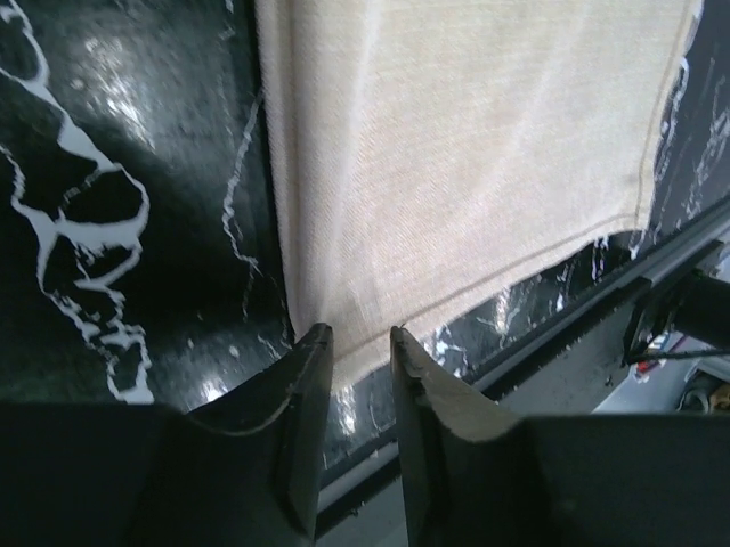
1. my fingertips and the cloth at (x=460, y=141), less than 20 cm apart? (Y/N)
Y.
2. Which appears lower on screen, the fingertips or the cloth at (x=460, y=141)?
The fingertips.
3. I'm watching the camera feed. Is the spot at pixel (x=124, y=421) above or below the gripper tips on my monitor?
Below.
